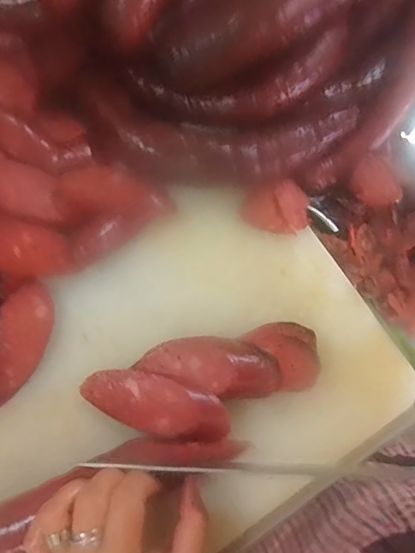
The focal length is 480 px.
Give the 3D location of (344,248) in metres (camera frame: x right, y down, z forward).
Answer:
(0.113, -0.022, 0.403)

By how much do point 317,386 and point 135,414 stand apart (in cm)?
14.4

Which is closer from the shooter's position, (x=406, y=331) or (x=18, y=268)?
(x=18, y=268)

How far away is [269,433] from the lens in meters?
0.363

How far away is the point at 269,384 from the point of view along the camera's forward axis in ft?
1.120

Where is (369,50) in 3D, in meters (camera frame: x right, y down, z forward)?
(0.140, -0.193, 0.445)

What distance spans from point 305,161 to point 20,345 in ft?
0.858

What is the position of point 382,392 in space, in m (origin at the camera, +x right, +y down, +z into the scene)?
(0.135, 0.090, 0.364)

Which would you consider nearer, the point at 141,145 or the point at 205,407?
the point at 205,407

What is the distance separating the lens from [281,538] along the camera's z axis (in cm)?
37.8

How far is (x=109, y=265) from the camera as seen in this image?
371 mm

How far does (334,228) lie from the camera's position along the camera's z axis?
1.353 feet

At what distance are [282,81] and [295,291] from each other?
0.531ft

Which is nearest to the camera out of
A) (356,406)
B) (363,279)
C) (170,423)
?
(170,423)

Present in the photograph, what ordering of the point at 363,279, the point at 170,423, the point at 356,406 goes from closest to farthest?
1. the point at 170,423
2. the point at 356,406
3. the point at 363,279

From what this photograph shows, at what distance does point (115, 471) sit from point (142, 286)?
0.479 ft

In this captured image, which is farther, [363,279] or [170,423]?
[363,279]

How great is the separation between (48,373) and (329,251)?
0.243 meters

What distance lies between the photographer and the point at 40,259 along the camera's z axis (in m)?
0.354

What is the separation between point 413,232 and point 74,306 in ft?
0.939

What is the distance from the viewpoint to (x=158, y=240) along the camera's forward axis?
38.0cm

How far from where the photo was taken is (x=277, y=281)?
384 mm

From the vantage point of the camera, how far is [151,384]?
32.6 cm
